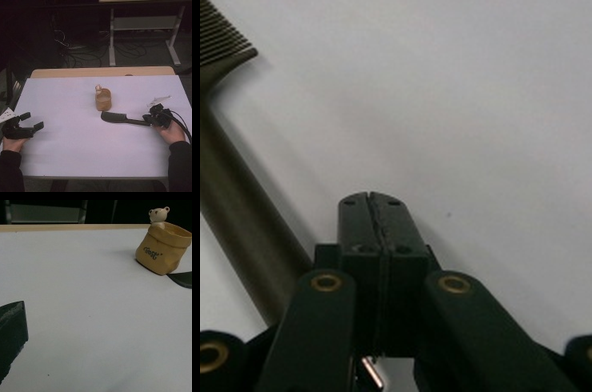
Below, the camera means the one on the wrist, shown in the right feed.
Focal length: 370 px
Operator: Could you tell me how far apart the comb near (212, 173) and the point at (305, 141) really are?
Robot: About 41 mm, straight-line.
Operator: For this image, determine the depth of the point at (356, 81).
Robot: Approximately 138 mm.
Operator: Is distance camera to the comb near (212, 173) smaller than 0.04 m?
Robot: No
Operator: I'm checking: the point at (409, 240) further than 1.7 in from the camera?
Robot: Yes
